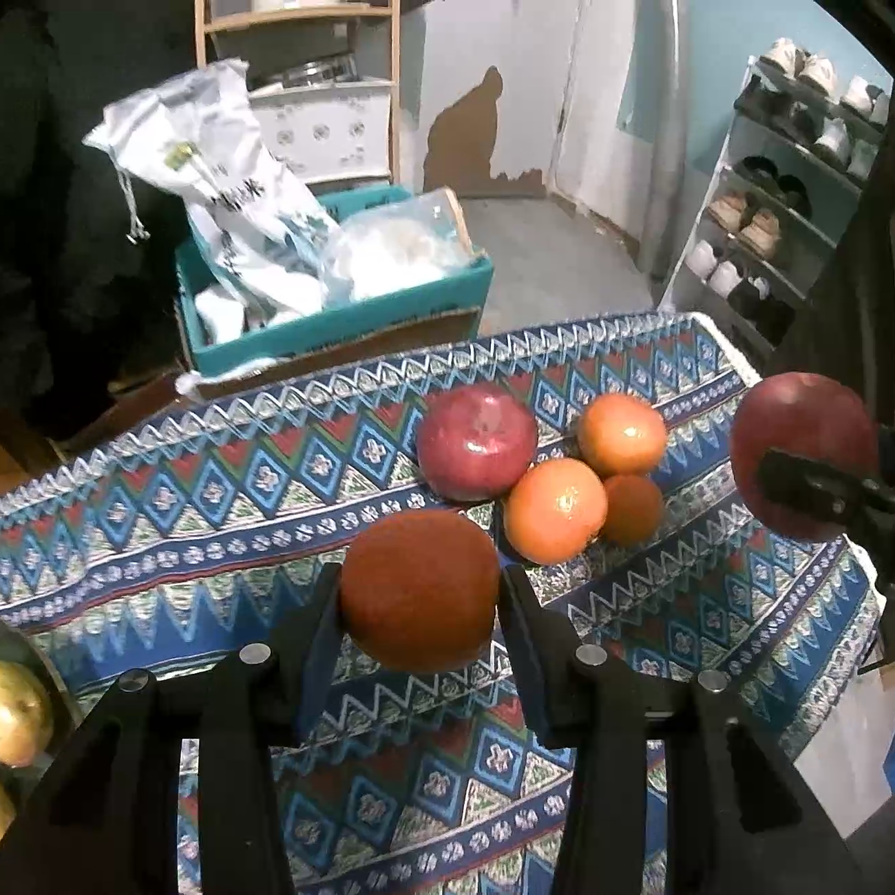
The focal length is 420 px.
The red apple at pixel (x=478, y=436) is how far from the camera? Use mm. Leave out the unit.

228

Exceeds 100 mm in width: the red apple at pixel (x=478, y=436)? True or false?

false

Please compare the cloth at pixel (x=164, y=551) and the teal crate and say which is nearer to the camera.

cloth

